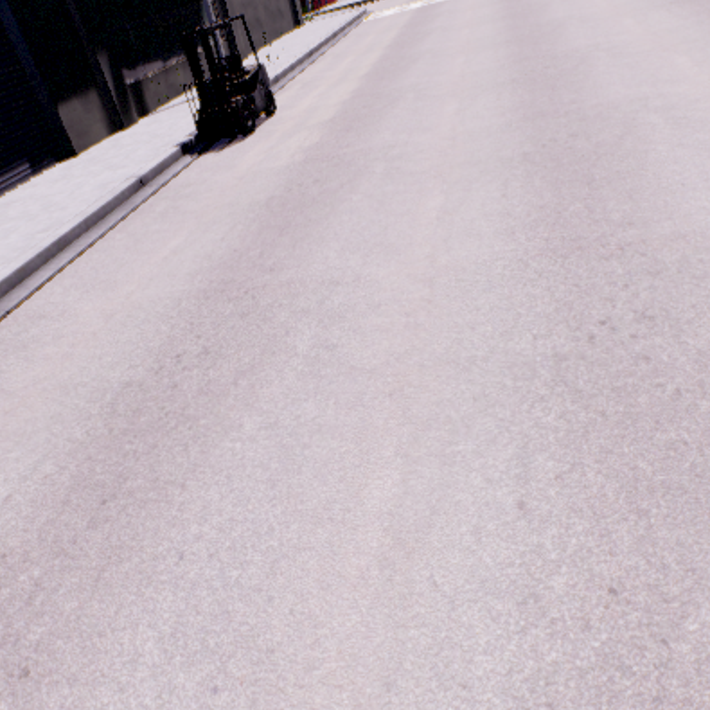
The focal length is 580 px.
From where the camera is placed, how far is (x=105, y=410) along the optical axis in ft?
16.3

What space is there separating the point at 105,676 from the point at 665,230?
230 inches

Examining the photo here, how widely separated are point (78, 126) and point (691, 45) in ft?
46.3

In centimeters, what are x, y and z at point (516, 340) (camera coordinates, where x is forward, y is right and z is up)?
(470, 125, 8)

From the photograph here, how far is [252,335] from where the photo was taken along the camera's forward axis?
5636mm

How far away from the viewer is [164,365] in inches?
215

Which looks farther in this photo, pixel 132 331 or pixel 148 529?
pixel 132 331

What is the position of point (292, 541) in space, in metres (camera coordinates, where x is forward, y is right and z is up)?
(3.32, -0.38, -1.13)

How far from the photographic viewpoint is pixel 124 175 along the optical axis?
12.1 metres

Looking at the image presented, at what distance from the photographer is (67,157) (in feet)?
50.9

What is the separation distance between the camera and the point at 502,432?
3.83 metres

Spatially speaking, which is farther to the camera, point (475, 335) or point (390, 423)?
point (475, 335)

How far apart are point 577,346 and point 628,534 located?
5.89ft

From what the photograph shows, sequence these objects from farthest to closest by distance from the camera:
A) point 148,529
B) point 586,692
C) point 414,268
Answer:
point 414,268 > point 148,529 > point 586,692

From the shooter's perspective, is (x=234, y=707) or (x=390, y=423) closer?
(x=234, y=707)

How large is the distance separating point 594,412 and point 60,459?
4031mm

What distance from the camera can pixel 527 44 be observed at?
1561cm

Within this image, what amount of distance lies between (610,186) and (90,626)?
674 centimetres

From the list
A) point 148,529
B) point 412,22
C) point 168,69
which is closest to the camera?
point 148,529

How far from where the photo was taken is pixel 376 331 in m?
5.23

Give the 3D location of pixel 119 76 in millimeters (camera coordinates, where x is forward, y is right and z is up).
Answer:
(17487, -7029, 8106)

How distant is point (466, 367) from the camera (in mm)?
4517

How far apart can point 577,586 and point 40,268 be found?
28.5ft
